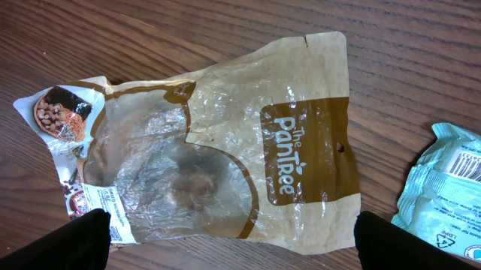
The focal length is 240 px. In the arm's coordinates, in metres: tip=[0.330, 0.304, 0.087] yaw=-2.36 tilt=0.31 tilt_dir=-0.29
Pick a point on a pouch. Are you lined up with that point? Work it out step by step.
Pouch: pixel (226, 151)
Where the gripper would land: (255, 169)
Offset right in the image ≈ -0.019 m
Offset up in the image ≈ 0.012 m
Image right, in the arm's axes = (cos(yaw), sin(yaw)) = (cos(-2.36), sin(-2.36)) = (-0.710, -0.704)
Image up, in the arm's axes = (-sin(yaw), cos(yaw)) = (0.704, -0.710)
Move = offset right * image right + offset up * image up = -0.019 * (-0.710, -0.704) + 0.012 * (0.704, -0.710) = (0.022, 0.005) m
Target = tip + move = (0.330, 0.304) + (0.022, 0.005) = (0.352, 0.309) m
Length of the move = sqrt(0.022^2 + 0.005^2) = 0.023 m
Lined up (within 0.02 m)? 0.023 >= 0.02, so no
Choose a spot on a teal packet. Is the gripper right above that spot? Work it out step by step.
Teal packet: pixel (443, 188)
Where the gripper would land: (255, 169)
Offset right in the image ≈ 0.115 m
Offset up in the image ≈ -0.007 m
Image right, in the arm's axes = (cos(yaw), sin(yaw)) = (cos(-2.36), sin(-2.36)) = (-0.710, -0.704)
Image up, in the arm's axes = (-sin(yaw), cos(yaw)) = (0.704, -0.710)
Move = offset right * image right + offset up * image up = 0.115 * (-0.710, -0.704) + (-0.007) * (0.704, -0.710) = (-0.087, -0.076) m
Target = tip + move = (0.330, 0.304) + (-0.087, -0.076) = (0.243, 0.228) m
Length of the move = sqrt((-0.087)^2 + (-0.076)^2) = 0.116 m
Lined up (within 0.02 m)? 0.116 >= 0.02, so no
